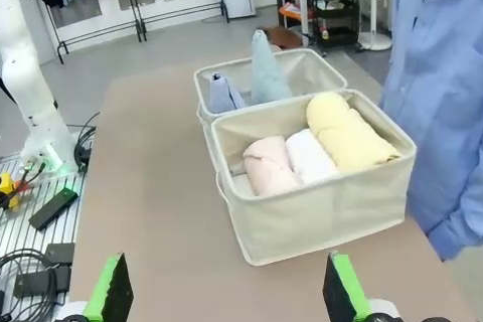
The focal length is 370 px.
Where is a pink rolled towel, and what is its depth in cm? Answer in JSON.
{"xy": [271, 165], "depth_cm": 59.7}
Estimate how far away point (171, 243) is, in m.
0.61
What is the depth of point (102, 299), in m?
0.11
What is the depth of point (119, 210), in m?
0.69
